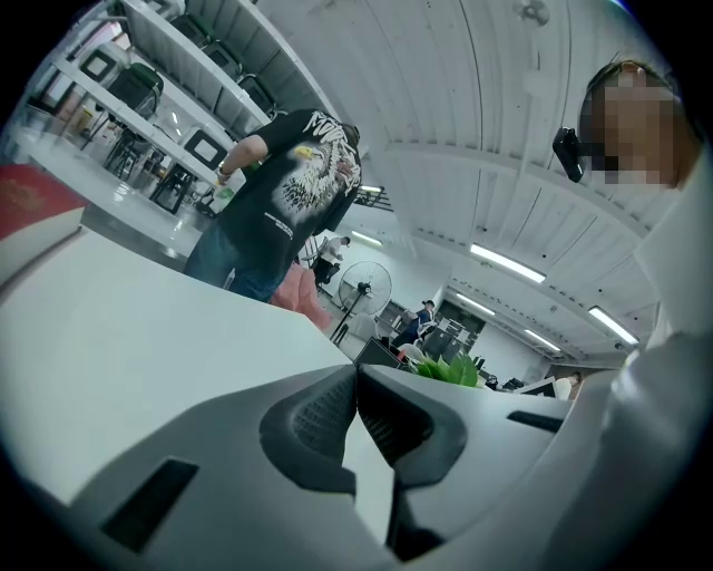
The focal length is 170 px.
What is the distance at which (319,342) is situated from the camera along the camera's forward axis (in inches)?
18.70

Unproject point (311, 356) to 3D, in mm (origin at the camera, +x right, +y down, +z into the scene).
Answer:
(-100, 175, 368)

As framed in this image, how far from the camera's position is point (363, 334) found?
1880 mm

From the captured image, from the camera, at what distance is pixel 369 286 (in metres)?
2.36

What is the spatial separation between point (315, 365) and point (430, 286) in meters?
4.23

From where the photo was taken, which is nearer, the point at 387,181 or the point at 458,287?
the point at 387,181

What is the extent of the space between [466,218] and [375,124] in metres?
1.99

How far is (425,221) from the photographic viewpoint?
10.775 ft

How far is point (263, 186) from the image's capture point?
17.50 inches

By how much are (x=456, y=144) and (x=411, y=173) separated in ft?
3.07

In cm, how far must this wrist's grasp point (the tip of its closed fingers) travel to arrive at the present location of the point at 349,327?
170.7

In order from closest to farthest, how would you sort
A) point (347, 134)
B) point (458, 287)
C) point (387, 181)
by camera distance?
1. point (347, 134)
2. point (387, 181)
3. point (458, 287)

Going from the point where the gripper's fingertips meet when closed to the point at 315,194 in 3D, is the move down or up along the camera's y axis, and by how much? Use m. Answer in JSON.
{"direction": "up", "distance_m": 0.360}

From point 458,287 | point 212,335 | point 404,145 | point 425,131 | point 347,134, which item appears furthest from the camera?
point 458,287

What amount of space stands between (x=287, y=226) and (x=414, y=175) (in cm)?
262.0

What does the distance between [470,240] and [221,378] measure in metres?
3.65

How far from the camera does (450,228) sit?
2.93 meters

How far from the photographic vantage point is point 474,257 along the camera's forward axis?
2.94m

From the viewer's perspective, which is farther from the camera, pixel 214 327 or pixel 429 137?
pixel 429 137

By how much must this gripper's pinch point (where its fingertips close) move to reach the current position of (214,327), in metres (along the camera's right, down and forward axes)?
(-0.237, 0.022, 0.115)

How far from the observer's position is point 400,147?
1852 millimetres

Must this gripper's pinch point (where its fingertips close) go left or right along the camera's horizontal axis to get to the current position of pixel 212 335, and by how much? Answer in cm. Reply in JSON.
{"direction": "left", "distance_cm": 22.6}

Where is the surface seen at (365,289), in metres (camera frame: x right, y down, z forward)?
(0.159, 0.113, 2.352)

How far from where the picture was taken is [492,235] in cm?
227.2

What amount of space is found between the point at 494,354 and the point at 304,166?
19.902 feet

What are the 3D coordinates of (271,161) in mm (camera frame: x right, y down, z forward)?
(-270, -391, 448)

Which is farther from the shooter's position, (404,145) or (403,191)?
(403,191)
